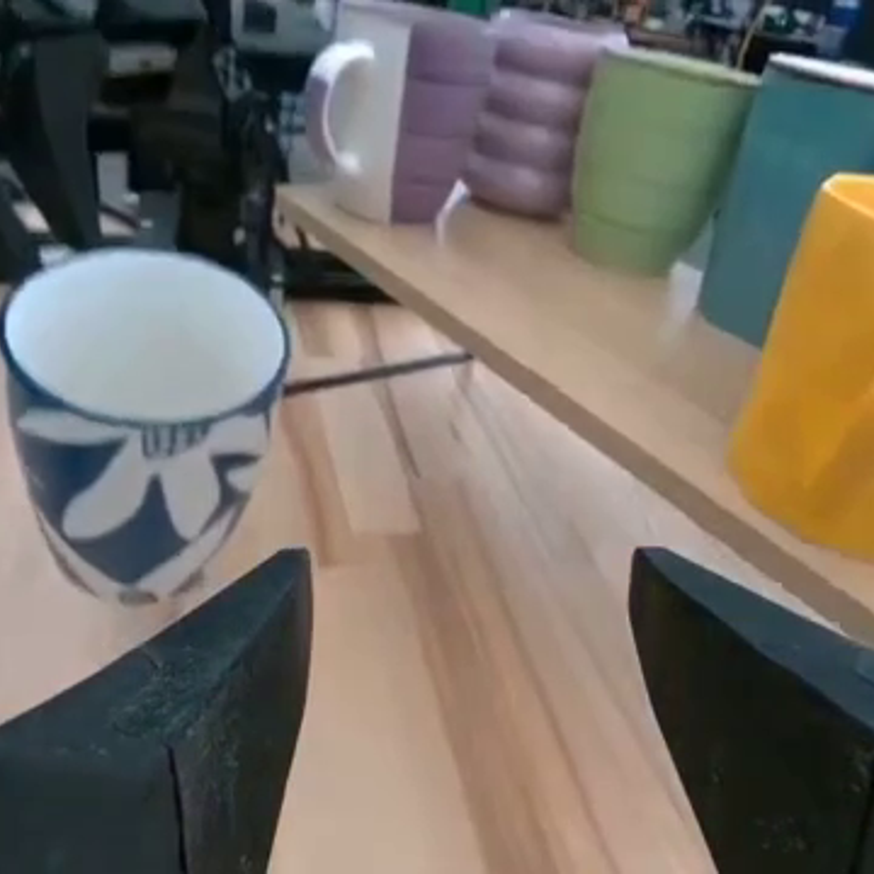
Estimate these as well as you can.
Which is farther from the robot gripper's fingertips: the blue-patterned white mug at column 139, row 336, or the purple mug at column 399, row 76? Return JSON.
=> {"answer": "purple mug"}
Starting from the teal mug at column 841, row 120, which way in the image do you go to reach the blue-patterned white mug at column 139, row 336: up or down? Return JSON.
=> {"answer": "down"}
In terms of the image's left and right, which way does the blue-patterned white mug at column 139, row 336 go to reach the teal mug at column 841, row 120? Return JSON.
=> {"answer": "right"}
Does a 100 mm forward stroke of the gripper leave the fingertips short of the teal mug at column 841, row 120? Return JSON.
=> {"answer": true}
